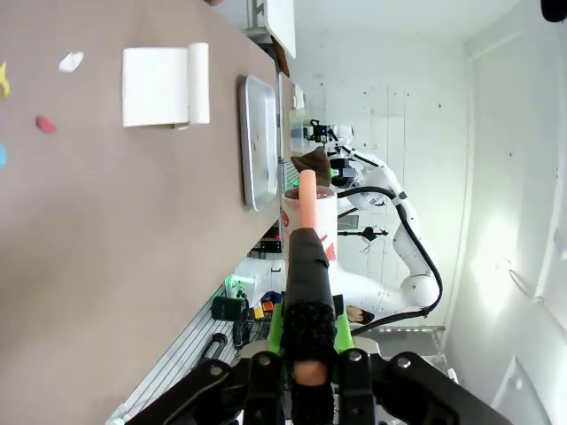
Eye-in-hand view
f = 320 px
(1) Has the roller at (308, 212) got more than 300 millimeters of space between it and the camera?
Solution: Nope
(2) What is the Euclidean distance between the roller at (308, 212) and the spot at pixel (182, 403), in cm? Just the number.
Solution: 14.7
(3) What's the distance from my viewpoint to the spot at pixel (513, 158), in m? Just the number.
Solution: 2.451
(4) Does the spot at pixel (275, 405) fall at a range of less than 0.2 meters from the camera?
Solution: Yep
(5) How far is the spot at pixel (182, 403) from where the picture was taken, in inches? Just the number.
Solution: 3.3
